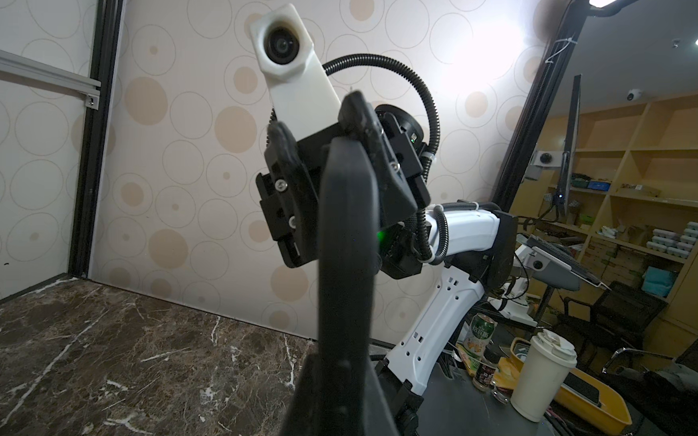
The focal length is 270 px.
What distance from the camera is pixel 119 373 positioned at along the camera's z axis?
1.453 ft

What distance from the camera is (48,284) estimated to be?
0.572m

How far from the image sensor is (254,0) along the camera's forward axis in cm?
60.1

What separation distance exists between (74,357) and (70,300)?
0.176 meters

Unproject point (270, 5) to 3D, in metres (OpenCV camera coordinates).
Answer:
(-0.184, -0.460, 0.605)

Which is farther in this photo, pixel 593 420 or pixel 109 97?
pixel 593 420

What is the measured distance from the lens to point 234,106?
64.1 cm

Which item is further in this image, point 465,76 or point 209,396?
point 465,76

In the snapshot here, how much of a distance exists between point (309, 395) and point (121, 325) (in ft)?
2.221

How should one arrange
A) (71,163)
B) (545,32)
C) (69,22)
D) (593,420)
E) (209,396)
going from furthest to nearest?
1. (593,420)
2. (545,32)
3. (71,163)
4. (69,22)
5. (209,396)

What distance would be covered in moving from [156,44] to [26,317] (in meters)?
0.593

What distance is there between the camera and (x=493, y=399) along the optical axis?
0.716 m

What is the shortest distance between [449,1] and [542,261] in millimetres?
690

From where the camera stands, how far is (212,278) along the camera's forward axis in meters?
0.720

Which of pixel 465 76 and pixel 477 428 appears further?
pixel 465 76

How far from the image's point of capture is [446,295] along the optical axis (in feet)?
1.472

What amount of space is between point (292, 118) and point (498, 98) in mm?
694

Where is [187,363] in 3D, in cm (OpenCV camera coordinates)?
(-31.4, 26.3, 50.5)

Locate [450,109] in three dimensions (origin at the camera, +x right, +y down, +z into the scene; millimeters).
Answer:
(252, -255, 683)

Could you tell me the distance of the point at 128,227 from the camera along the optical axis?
675 millimetres

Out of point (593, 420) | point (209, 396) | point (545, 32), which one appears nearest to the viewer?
point (209, 396)

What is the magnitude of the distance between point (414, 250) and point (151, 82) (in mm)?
722

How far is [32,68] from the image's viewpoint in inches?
17.69
